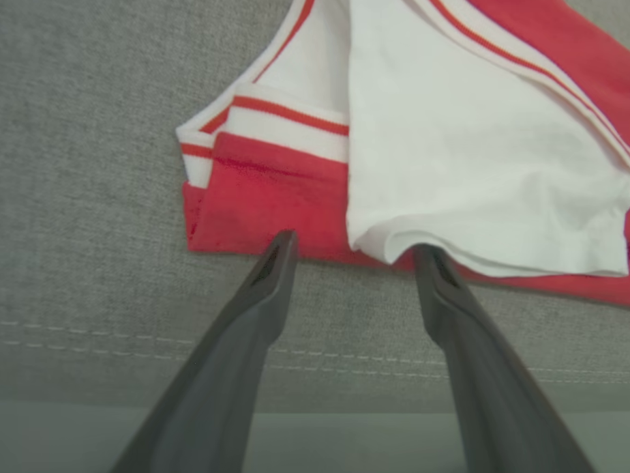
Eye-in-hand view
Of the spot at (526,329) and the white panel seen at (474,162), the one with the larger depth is the spot at (526,329).
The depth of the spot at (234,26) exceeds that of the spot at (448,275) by 0.036 m.
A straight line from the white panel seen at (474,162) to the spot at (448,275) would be 0.057 m long.
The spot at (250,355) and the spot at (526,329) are 0.143 m apart.
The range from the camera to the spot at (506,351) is 0.064 m.
